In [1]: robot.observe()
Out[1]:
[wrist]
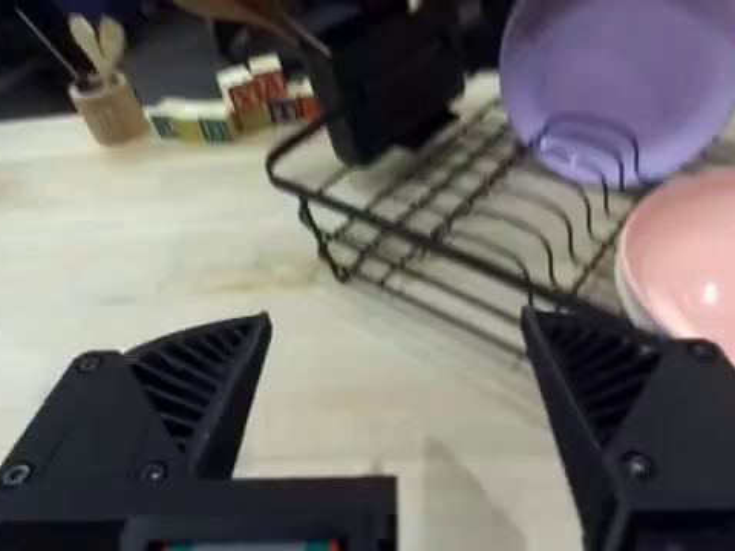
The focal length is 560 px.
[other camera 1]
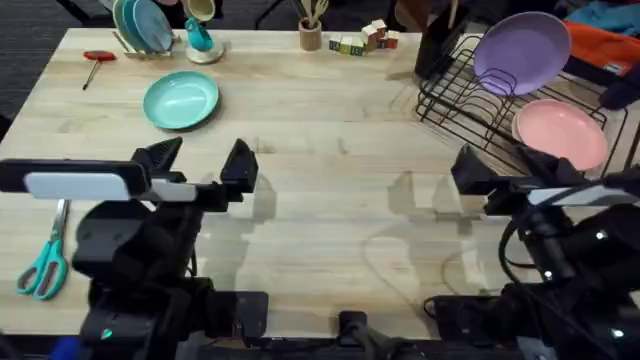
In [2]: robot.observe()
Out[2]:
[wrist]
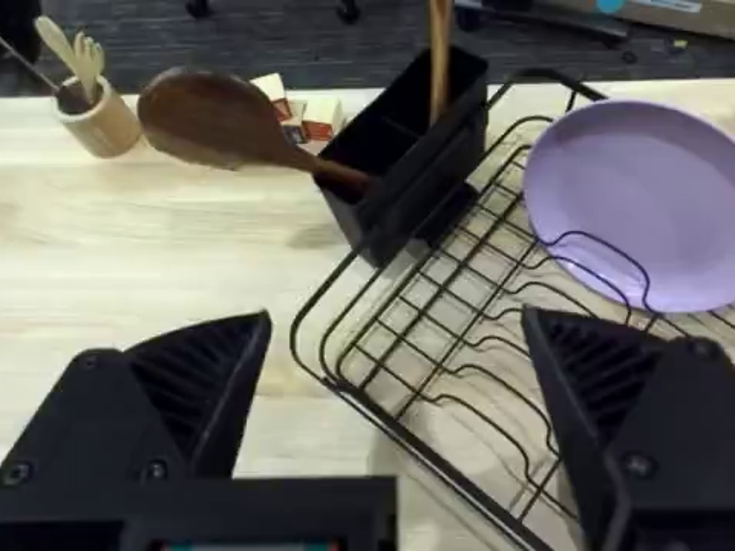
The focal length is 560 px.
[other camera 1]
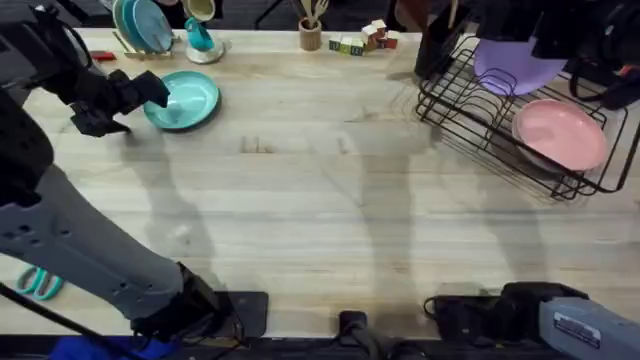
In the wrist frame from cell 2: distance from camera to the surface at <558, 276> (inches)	19
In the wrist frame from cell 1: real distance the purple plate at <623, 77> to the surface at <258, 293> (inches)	13
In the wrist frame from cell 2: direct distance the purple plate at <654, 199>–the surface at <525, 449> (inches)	8
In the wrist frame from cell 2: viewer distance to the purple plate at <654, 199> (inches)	16
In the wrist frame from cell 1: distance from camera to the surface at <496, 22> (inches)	61
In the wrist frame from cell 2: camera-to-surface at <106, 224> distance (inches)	22
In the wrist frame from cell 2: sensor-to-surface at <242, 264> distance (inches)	20
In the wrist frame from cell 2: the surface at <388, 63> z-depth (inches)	72
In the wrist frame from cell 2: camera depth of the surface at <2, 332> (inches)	20
